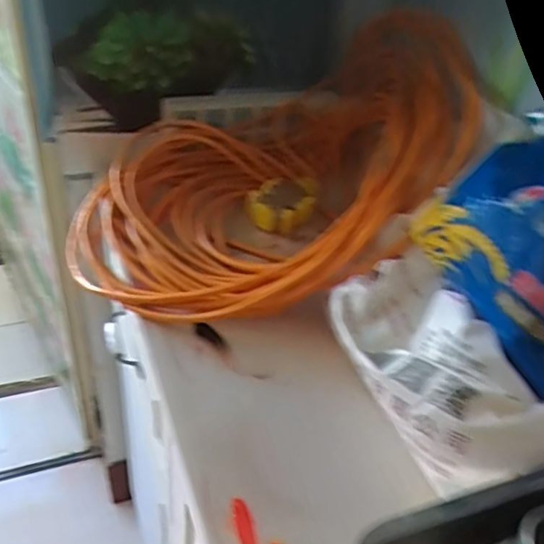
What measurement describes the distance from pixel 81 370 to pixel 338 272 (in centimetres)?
102.3

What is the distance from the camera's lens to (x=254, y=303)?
0.571 meters

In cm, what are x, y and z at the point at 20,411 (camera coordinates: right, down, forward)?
(-69.8, 38.7, 158.1)

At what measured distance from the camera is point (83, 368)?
1.407 m

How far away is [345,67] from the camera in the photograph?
2.636 ft

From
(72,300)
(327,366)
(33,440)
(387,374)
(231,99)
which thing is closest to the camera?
(387,374)

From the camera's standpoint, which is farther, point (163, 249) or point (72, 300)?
point (72, 300)

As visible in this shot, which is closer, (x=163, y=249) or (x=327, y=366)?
(x=327, y=366)

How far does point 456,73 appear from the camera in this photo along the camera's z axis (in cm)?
65.3

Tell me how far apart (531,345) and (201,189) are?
0.456 metres

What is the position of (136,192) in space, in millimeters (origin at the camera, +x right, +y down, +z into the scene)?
(-173, -102, 727)

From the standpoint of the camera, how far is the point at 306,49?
0.781 m

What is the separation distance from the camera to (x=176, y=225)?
0.727m

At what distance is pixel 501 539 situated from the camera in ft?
1.306

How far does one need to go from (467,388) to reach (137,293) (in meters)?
0.345

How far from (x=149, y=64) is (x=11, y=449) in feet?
3.835

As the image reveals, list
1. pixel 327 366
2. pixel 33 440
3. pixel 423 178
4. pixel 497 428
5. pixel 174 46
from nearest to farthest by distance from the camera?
pixel 497 428
pixel 327 366
pixel 423 178
pixel 174 46
pixel 33 440

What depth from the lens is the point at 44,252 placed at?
131.5cm

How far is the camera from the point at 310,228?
2.389 ft

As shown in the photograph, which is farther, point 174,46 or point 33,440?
point 33,440

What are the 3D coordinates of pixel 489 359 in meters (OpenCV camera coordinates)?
(0.167, 0.068, 0.437)

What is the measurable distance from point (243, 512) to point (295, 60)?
591 mm

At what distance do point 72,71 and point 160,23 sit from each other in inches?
6.92
